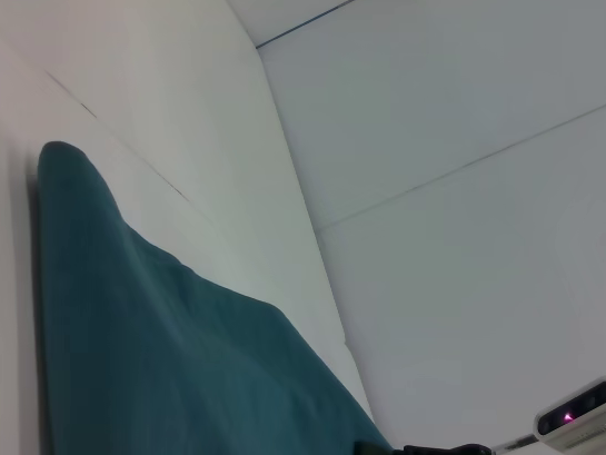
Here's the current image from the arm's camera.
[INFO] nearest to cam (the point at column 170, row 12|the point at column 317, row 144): the point at column 170, row 12
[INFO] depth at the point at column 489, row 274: 0.885 m
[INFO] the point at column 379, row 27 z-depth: 1.093 m
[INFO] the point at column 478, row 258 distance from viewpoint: 0.898 m
